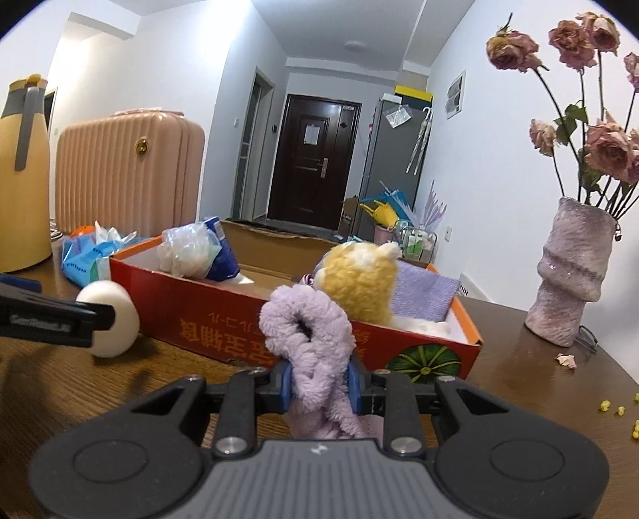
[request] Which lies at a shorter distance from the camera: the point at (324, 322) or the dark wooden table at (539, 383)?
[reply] the point at (324, 322)
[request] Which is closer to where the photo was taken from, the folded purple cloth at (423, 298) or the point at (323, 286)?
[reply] the point at (323, 286)
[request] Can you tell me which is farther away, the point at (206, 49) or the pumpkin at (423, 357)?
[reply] the point at (206, 49)
